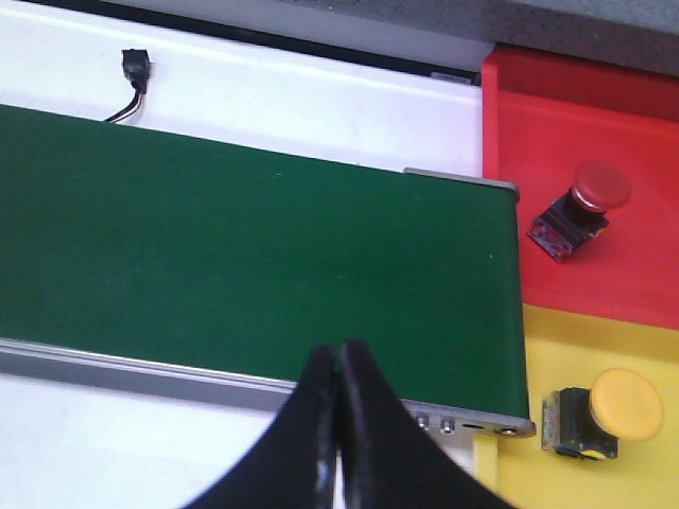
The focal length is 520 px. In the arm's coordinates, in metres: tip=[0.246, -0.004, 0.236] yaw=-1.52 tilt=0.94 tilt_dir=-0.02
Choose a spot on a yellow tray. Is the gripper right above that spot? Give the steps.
Yellow tray: pixel (637, 351)
Spot straight below the gripper: (321, 493)
Gap right in the image ≈ 0.222 m
Gap up in the image ≈ 0.099 m
Image right, in the arm's axes = (cos(yaw), sin(yaw)) = (cos(-1.52), sin(-1.52)) = (0.051, -0.999)
Image up, in the arm's axes = (-sin(yaw), cos(yaw)) = (0.999, 0.051)
Move = gap right · image right + gap up · image up = 0.222 · (0.051, -0.999) + 0.099 · (0.999, 0.051) = (0.110, -0.217) m
Target = tip + move = (0.246, -0.004) + (0.110, -0.217) = (0.356, -0.221) m
Length of the move = √(0.110² + (-0.217)²) = 0.243 m
Lined up (within 0.02 m)? 0.243 ≥ 0.02, so no
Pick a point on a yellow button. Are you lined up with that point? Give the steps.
Yellow button: pixel (599, 414)
Spot straight below the gripper: (321, 493)
Gap right in the image ≈ 0.145 m
Gap up in the image ≈ 0.038 m
Image right, in the arm's axes = (cos(yaw), sin(yaw)) = (cos(-1.52), sin(-1.52)) = (0.051, -0.999)
Image up, in the arm's axes = (-sin(yaw), cos(yaw)) = (0.999, 0.051)
Move = gap right · image right + gap up · image up = 0.145 · (0.051, -0.999) + 0.038 · (0.999, 0.051) = (0.045, -0.143) m
Target = tip + move = (0.246, -0.004) + (0.045, -0.143) = (0.291, -0.147) m
Length of the move = √(0.045² + (-0.143)²) = 0.150 m
Lined up (within 0.02 m)? 0.150 ≥ 0.02, so no
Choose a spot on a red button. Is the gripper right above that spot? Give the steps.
Red button: pixel (581, 208)
Spot straight below the gripper: (321, 493)
Gap right in the image ≈ 0.177 m
Gap up in the image ≈ 0.177 m
Image right, in the arm's axes = (cos(yaw), sin(yaw)) = (cos(-1.52), sin(-1.52)) = (0.051, -0.999)
Image up, in the arm's axes = (-sin(yaw), cos(yaw)) = (0.999, 0.051)
Move = gap right · image right + gap up · image up = 0.177 · (0.051, -0.999) + 0.177 · (0.999, 0.051) = (0.186, -0.168) m
Target = tip + move = (0.246, -0.004) + (0.186, -0.168) = (0.432, -0.172) m
Length of the move = √(0.186² + (-0.168)²) = 0.251 m
Lined up (within 0.02 m)? 0.251 ≥ 0.02, so no
